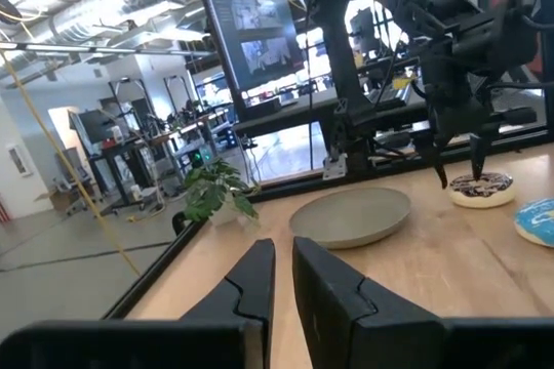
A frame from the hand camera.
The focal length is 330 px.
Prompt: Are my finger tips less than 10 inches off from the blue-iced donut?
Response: No

